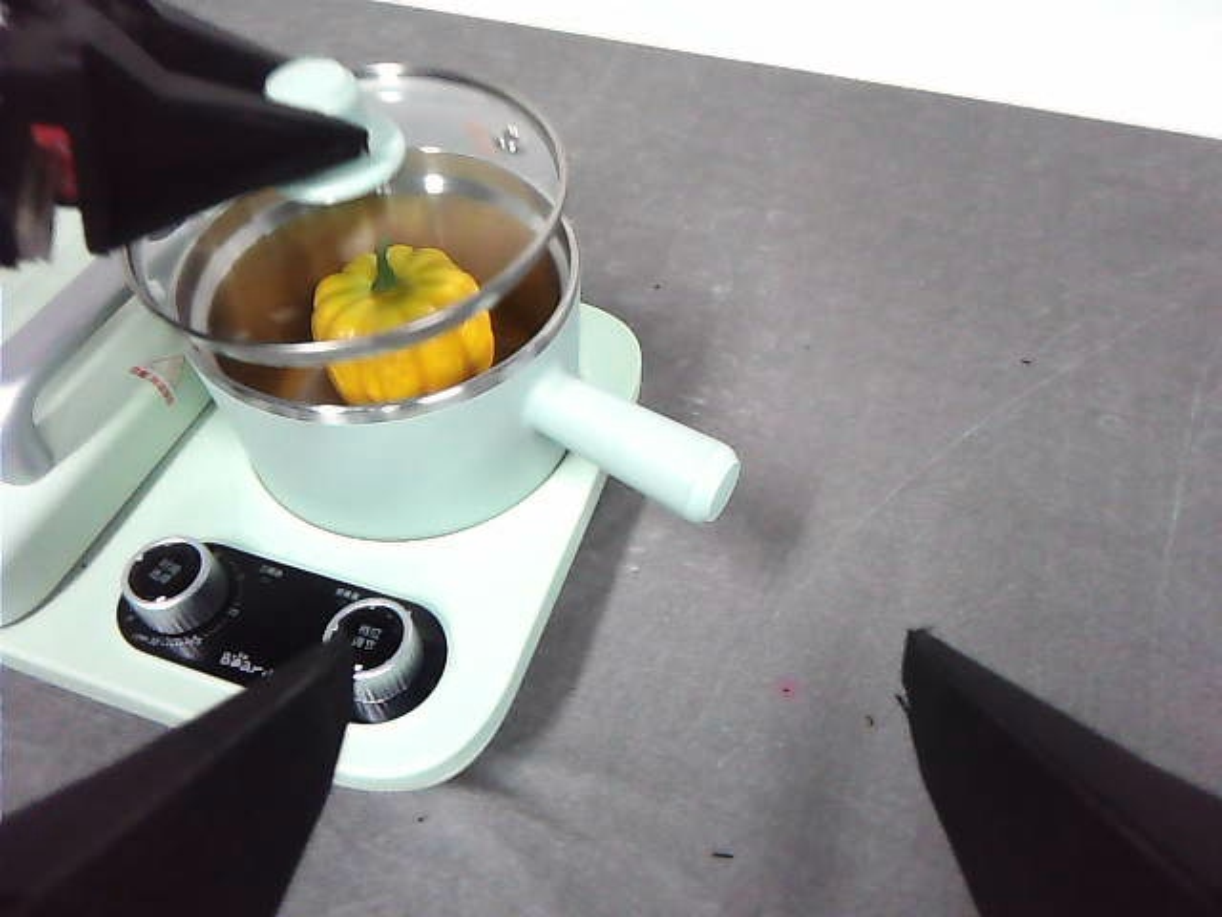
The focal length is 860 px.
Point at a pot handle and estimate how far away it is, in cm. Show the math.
Location: (684, 469)
Opposite edges: (530, 394), (730, 494)
Size in pixels = √((730 - 530)² + (494 - 394)²) = 224 px
Real size ≈ 8.6 cm
Distance from the camera = focal length · real size / size in pixels = 860 · 8.6 / 224 = 33.0 cm
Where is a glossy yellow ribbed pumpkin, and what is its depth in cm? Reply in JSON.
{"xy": [392, 285], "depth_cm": 38.3}
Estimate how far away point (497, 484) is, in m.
0.36
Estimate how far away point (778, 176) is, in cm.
62.6
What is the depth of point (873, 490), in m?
0.45
